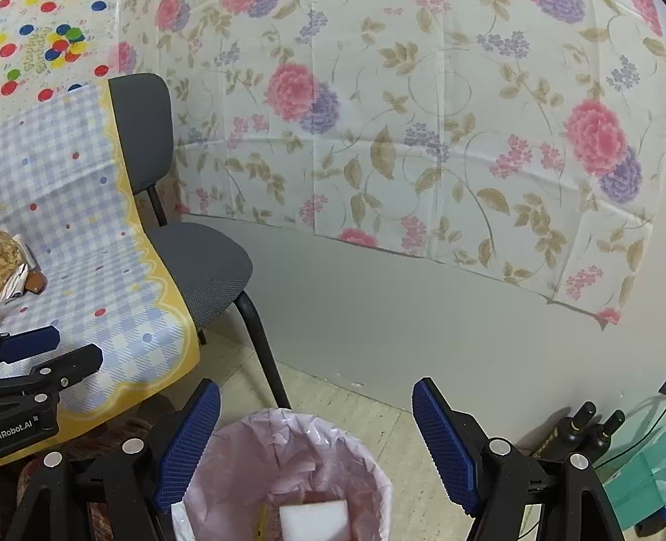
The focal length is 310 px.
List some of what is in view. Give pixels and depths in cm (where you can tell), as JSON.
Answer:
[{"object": "white foam block", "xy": [315, 523], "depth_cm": 34.7}, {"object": "pink liner", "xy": [361, 456], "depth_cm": 32.9}, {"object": "teal bag", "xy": [645, 473]}]

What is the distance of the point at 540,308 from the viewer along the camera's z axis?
17.09 inches

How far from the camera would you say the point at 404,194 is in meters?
0.476

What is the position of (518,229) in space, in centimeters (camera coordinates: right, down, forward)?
(28.5, -7.0, 41.0)

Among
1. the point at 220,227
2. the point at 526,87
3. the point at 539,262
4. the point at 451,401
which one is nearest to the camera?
the point at 526,87

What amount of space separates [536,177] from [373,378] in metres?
0.551

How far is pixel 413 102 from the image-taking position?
403 mm

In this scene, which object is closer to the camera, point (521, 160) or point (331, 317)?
point (521, 160)

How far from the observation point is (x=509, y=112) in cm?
34.2

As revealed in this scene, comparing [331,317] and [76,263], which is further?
[331,317]

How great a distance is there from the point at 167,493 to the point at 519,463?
9.4cm

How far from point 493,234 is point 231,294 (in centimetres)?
38.7

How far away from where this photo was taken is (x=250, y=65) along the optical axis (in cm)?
48.0

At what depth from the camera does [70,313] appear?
0.879ft

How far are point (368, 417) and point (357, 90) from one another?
2.273ft

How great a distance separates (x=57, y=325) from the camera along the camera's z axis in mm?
245

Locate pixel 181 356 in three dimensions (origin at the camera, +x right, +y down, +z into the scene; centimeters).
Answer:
(-15.5, 8.6, 27.9)

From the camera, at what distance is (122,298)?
0.969ft
